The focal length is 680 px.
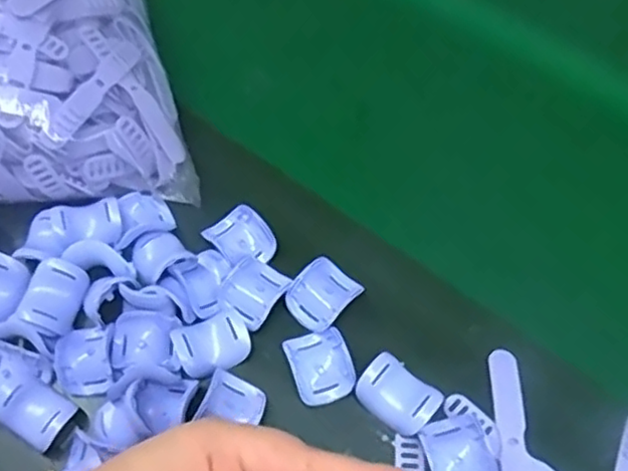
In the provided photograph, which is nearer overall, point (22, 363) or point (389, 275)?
point (22, 363)

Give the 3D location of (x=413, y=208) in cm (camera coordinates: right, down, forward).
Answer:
(10.9, -2.9, 76.8)

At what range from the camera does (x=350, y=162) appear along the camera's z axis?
0.797 meters

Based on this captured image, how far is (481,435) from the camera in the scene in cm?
33.4

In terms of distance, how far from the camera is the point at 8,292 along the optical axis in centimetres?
36.6

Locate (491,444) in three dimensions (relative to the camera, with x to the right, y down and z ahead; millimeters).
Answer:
(89, 106, 345)

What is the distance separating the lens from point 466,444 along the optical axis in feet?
1.111

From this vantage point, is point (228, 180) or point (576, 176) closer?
point (228, 180)

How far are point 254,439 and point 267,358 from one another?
12.9cm

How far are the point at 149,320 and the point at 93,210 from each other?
0.276ft

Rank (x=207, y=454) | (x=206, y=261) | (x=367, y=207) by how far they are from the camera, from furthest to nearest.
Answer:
1. (x=367, y=207)
2. (x=206, y=261)
3. (x=207, y=454)

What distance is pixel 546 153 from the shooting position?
0.697 metres

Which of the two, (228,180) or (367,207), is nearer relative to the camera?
(228,180)

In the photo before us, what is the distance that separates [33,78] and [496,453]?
31.5 centimetres

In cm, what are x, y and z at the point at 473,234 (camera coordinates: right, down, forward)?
(17.0, 0.0, 75.1)

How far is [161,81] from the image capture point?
1.411 ft

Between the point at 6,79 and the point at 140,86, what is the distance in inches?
2.99

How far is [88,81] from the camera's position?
383 mm

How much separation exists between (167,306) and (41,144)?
0.116m

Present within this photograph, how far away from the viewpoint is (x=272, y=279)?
1.268ft

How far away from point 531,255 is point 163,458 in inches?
22.64

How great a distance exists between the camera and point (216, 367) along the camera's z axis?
34.8 centimetres

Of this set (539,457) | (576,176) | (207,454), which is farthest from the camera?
(576,176)
